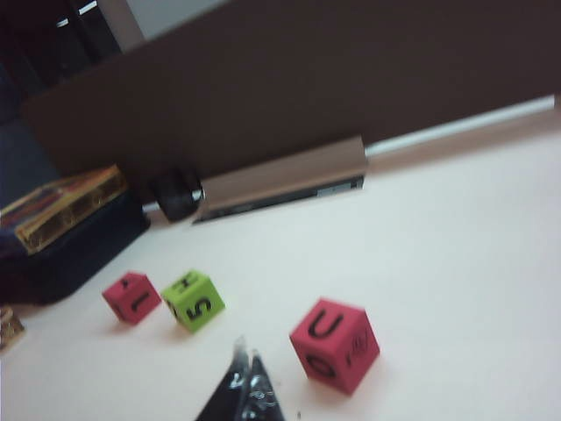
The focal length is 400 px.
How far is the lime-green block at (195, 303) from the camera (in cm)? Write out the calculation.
Real span ≈ 6.6 cm
Edges: (179, 279), (208, 320)
Apparent span = √((208 - 179)² + (320 - 279)²) = 50 px
Depth = focal length × real span / apparent span = 400 × 6.6 / 50 = 52.8 cm
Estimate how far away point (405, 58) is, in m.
0.657
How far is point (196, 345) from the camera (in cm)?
47.6
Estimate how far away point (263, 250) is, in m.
0.619
